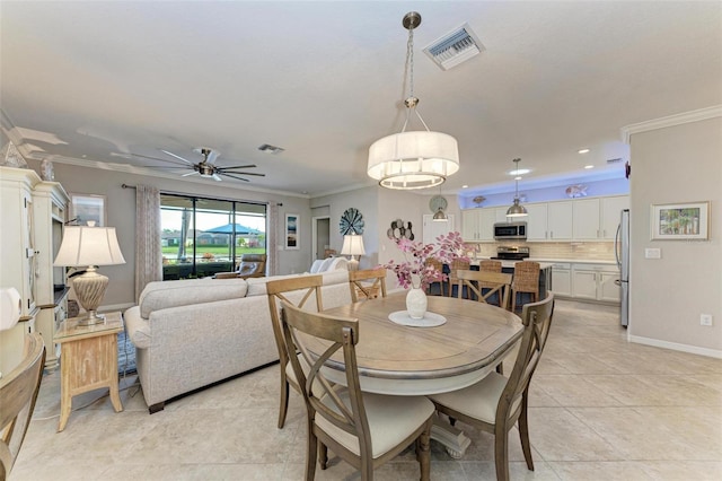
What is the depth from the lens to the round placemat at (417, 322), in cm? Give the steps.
Opposite edges: (387, 317), (447, 320)
Actual span parallel to the image plane ≈ 37.4 cm
Span in the image = sqrt((447 - 387)^2 + (320 - 317)^2) = 60 px
Focal length ≈ 280 px
Depth = focal length * actual span / span in the image = 280 * 37.4 / 60 = 174.5 cm
